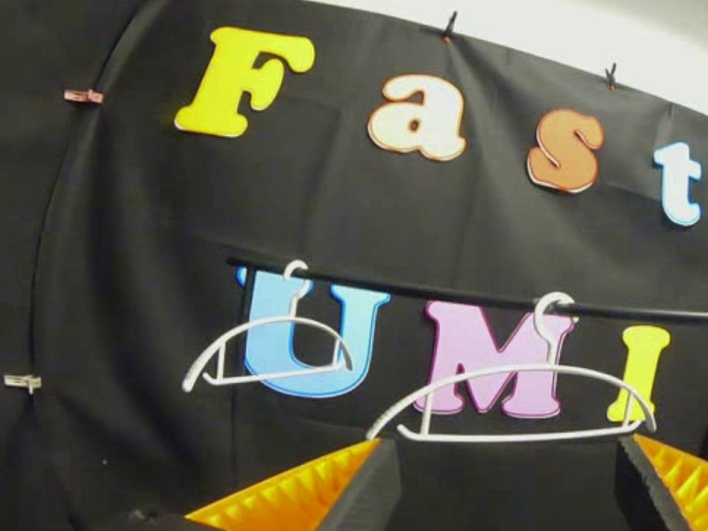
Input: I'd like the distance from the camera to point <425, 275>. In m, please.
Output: 1.011 metres.
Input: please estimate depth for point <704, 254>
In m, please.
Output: 0.987 metres.
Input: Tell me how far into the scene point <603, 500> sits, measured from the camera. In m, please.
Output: 0.922 metres.
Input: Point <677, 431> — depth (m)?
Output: 0.938 metres.
